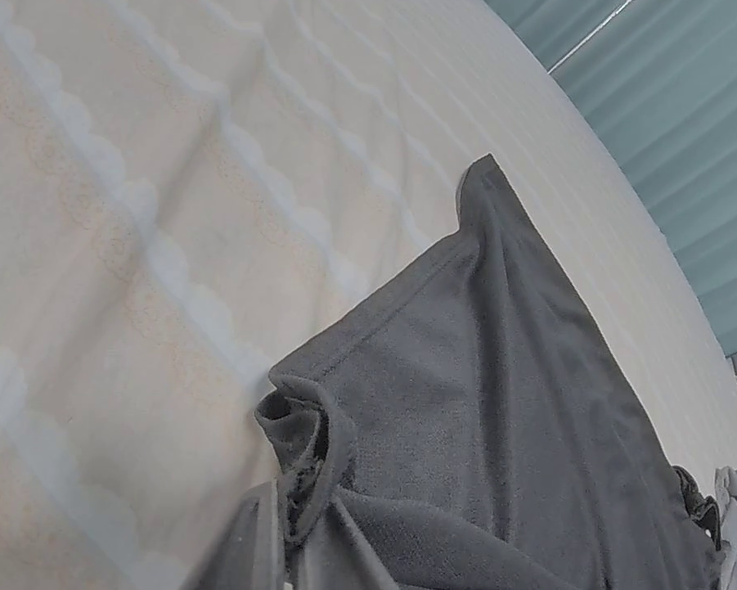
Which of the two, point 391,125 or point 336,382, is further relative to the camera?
point 391,125

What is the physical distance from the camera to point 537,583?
0.194 m

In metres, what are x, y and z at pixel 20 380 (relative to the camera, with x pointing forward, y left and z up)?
(0.101, 0.105, -0.028)

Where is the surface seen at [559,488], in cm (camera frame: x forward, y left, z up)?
(24.9, -12.3, -12.0)

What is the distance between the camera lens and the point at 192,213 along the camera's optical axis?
16.7 centimetres

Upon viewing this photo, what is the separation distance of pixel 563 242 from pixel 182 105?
397 mm

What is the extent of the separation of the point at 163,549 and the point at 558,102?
110.2 cm

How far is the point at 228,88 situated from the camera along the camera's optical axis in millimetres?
212

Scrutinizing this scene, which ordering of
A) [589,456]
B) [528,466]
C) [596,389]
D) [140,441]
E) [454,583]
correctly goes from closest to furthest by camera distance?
[140,441] < [454,583] < [528,466] < [589,456] < [596,389]

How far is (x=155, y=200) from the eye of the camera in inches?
6.15

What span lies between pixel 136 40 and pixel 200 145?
8.2cm

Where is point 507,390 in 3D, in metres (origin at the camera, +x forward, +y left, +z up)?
(0.236, -0.079, -0.053)

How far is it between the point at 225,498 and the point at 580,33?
162.4 cm

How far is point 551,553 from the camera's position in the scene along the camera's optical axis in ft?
0.712

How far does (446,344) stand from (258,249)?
11.2 centimetres

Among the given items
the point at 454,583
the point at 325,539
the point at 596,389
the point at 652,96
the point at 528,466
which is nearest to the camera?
the point at 325,539

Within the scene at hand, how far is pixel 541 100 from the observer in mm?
776

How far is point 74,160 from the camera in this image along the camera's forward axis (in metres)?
0.138

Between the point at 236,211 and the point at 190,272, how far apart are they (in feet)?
0.136

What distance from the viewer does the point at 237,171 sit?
192 mm

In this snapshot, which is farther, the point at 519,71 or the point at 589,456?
the point at 519,71

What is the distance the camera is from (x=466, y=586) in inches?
6.61

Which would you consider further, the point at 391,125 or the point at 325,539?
the point at 391,125
